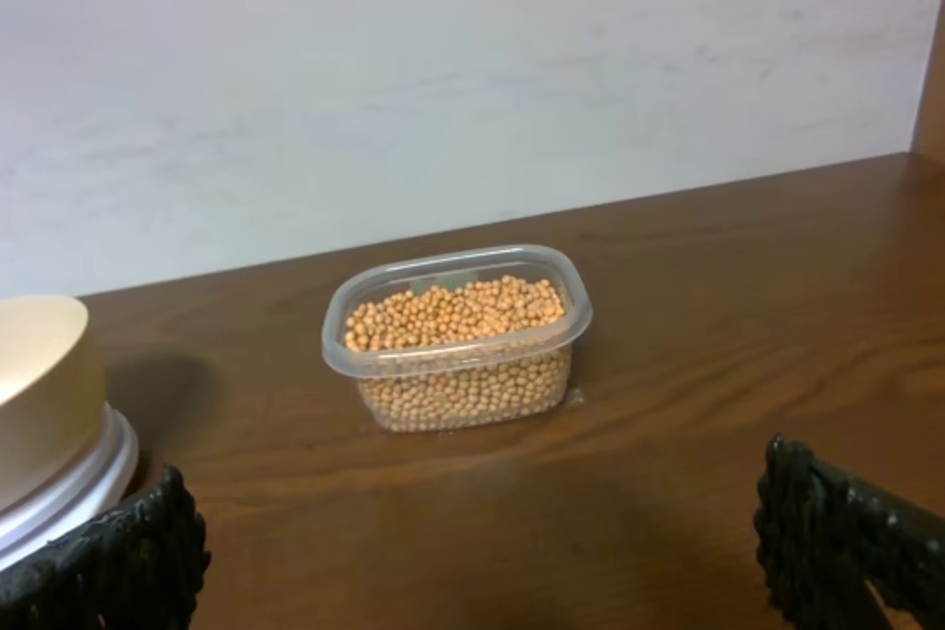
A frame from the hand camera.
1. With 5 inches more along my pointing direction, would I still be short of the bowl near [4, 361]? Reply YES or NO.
YES
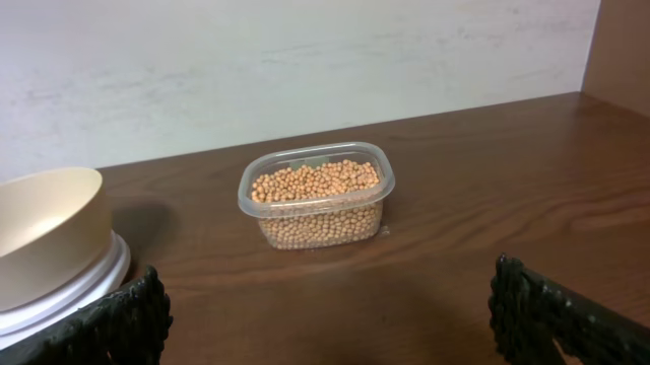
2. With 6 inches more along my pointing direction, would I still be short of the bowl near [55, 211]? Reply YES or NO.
YES
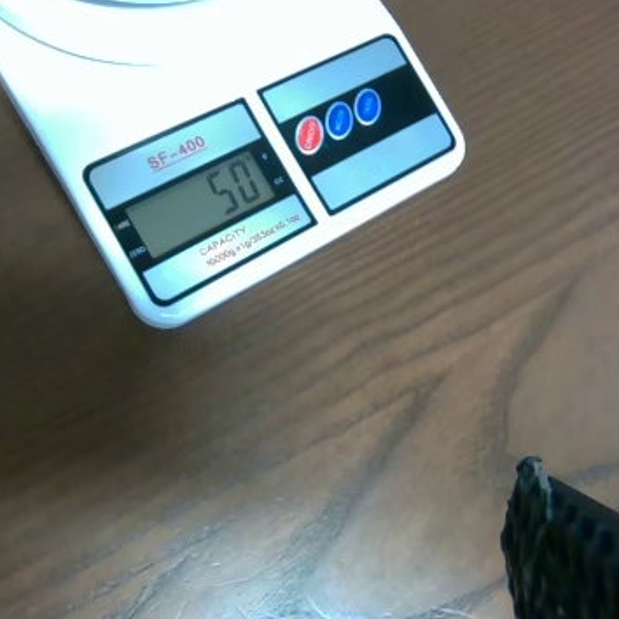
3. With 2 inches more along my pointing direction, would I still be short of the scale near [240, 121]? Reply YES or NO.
YES
